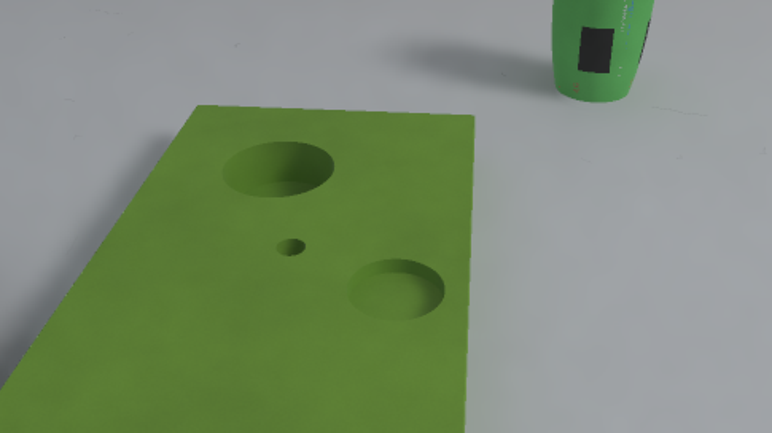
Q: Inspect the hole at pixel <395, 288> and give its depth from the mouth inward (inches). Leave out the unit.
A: 0.2
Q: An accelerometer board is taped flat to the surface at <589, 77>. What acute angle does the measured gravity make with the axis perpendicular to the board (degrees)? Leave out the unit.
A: 81
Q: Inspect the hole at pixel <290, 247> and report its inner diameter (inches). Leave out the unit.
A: 0.4
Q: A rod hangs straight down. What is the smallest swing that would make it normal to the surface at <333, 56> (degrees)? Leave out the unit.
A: 0
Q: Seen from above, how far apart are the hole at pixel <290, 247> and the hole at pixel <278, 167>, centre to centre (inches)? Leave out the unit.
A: 2.2
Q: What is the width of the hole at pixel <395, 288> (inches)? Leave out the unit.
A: 1.3
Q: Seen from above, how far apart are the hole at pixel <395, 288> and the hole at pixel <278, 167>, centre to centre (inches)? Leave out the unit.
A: 3.6
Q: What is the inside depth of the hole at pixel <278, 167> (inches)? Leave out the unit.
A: 0.8
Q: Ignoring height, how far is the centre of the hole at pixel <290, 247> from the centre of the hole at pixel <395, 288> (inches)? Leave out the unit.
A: 1.7
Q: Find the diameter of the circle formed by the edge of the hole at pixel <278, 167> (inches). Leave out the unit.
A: 1.8
